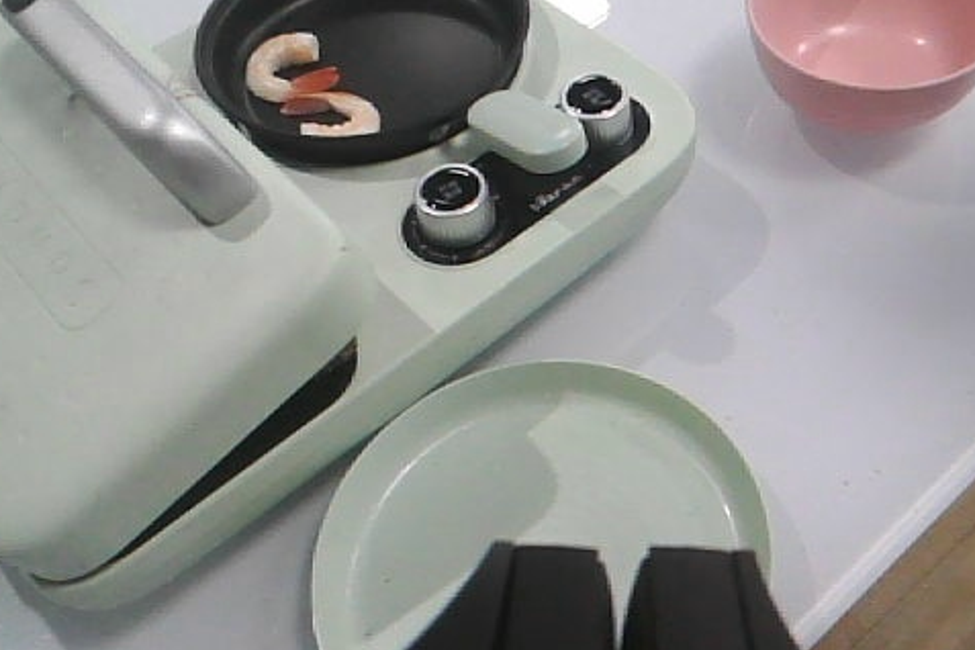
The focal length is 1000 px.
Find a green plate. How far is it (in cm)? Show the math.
Location: (542, 499)
Opposite edges: (314, 558), (738, 452)
Apparent size = √((738 - 314)² + (558 - 452)²) = 437 px
True size ≈ 17.8 cm
Distance = focal length × true size / apparent size = 1000 × 17.8 / 437 = 40.7 cm
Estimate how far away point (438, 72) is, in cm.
51.0
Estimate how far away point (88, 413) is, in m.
0.346
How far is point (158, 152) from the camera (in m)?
0.345
